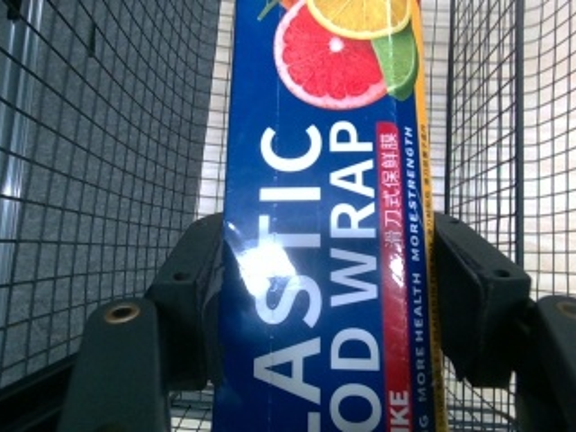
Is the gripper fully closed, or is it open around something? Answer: Open, around a box.
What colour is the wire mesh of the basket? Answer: Black.
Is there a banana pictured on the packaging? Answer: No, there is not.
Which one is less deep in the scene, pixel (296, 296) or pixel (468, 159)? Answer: Pixel (296, 296)
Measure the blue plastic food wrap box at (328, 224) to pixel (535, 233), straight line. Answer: 297 mm
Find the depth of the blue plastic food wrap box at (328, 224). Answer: 85 mm
